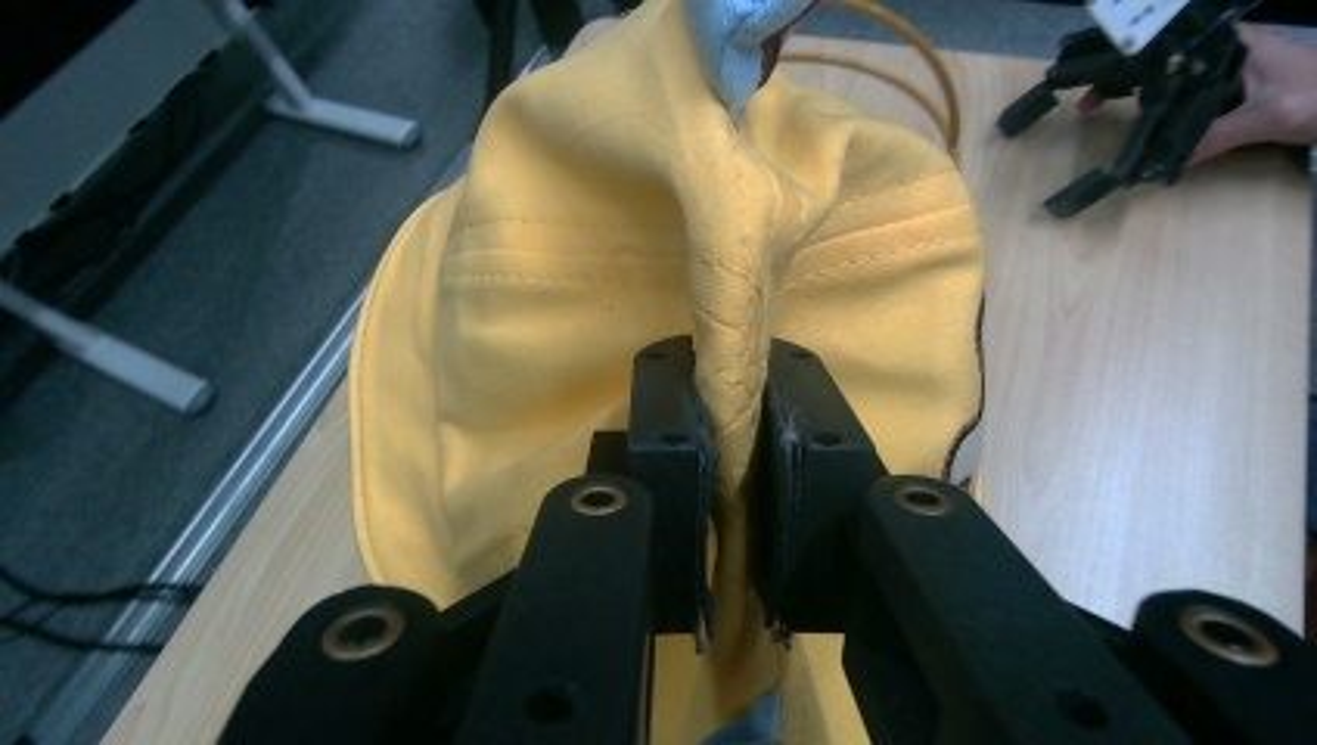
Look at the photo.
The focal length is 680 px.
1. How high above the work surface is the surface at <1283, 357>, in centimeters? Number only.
0.0
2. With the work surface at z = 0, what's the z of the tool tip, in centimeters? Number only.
29.7
